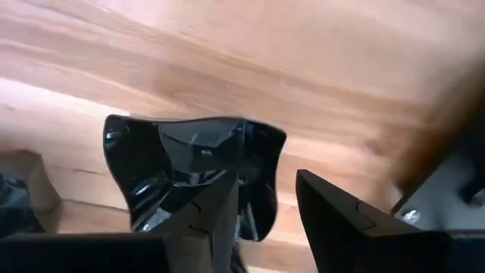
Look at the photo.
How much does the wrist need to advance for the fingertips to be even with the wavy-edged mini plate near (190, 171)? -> 2.1 in
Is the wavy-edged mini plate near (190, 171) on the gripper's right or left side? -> left
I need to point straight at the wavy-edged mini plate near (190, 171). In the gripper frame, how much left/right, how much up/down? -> left: 2.0 in and down: 1.0 in
